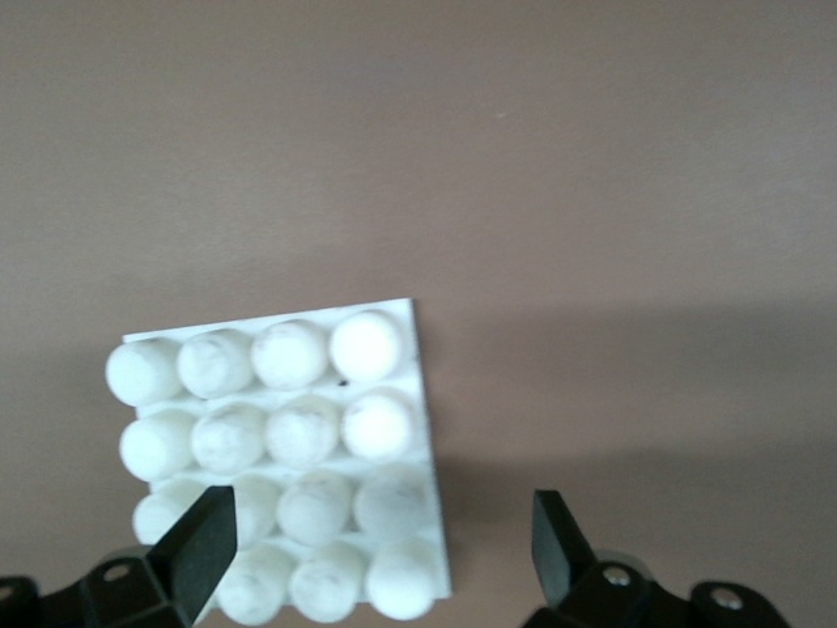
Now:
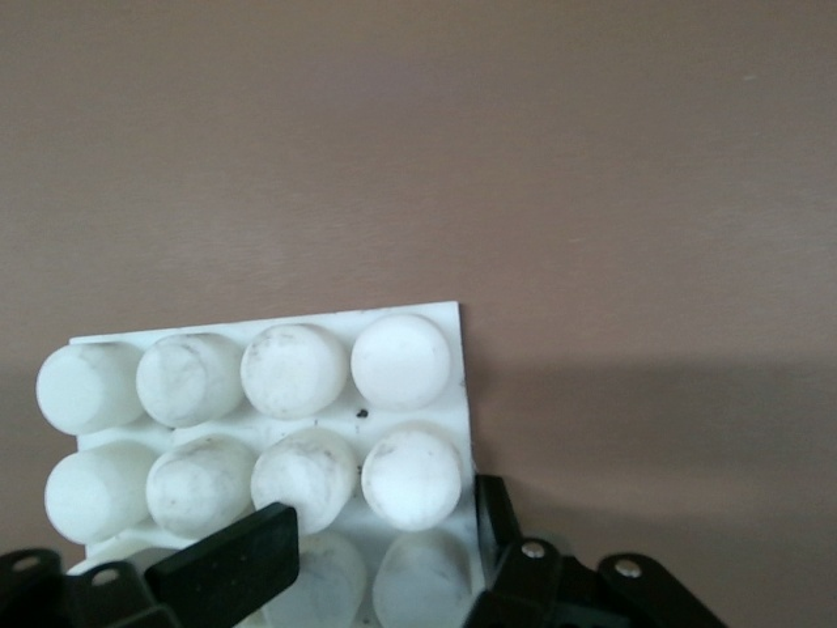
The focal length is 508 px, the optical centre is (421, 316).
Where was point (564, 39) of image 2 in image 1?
[363, 91]
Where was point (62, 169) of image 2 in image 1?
[6, 211]
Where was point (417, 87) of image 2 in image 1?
[259, 134]
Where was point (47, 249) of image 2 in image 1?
[4, 273]
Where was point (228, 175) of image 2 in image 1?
[129, 210]
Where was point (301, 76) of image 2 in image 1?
[174, 130]
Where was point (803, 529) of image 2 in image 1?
[550, 446]
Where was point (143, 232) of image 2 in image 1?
[72, 256]
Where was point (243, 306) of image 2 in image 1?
[151, 308]
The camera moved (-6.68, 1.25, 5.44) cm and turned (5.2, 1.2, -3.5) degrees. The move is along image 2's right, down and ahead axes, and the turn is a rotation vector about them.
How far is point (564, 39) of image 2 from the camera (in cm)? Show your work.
In image 1: (363, 91)
Lens distortion: small
Without the rotation = (363, 91) rotated by (-5.2, -1.2, 3.5) degrees = (366, 140)
Parallax in x = 366 - 564 = -198 px
Pixels from centre = 366 - 421 = -55 px
Depth = (focal length × move right - pixels from centre × move ahead) / parallax = (508 × (-6.68) - (-55) × 5.44) / (-198) = (-3393.44 - (-299.2)) / (-198) = -3094.24 / (-198) = 15.6 cm
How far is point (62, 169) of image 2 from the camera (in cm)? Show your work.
In image 1: (6, 211)
Lens distortion: small
Without the rotation = (6, 211) rotated by (-5.2, -1.2, 3.5) degrees = (1, 232)
Parallax in y = 232 - 169 = 63 px
Pixels from centre = 232 - 316 = -84 px
Depth = (focal length × move down - pixels from centre × move ahead) / parallax = (508 × 1.25 - (-84) × 5.44) / 63 = (635 - (-456.96)) / 63 = 1091.96 / 63 = 17.3 cm
